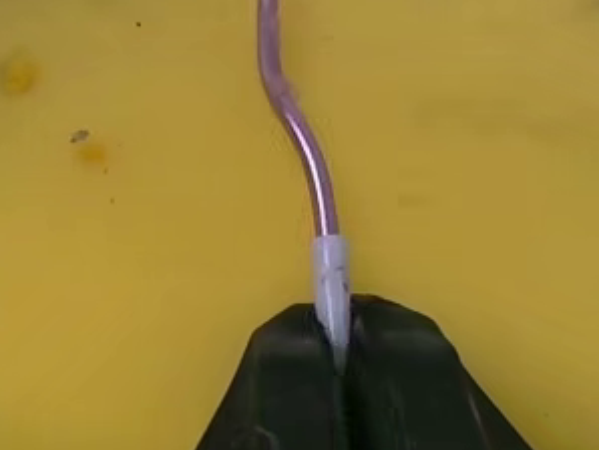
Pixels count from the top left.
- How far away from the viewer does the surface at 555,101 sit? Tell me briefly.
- Along the camera's viewing axis, the surface at 555,101 is 0.126 m out.
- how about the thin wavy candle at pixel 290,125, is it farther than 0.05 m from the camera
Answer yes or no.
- Yes
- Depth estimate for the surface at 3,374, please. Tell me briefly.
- From where the picture was taken, the surface at 3,374 is about 0.102 m away.
